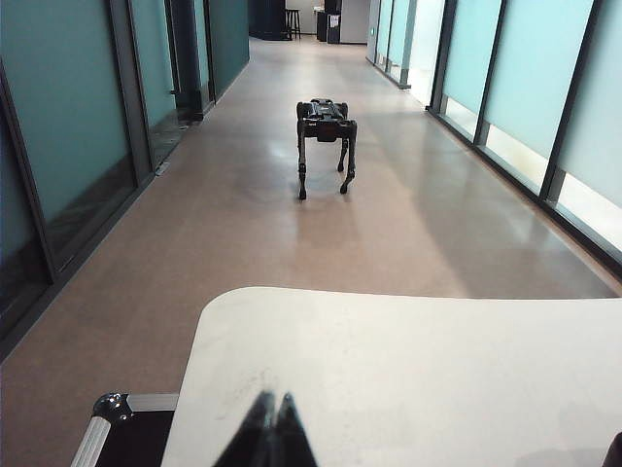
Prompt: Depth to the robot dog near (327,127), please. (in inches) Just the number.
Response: 94.4

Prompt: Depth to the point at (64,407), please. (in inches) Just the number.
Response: 47.5

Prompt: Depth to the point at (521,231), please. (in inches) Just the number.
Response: 89.5

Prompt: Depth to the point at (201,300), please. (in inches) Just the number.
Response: 65.2

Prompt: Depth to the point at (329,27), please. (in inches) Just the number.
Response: 288.5

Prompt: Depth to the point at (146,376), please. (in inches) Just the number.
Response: 51.9

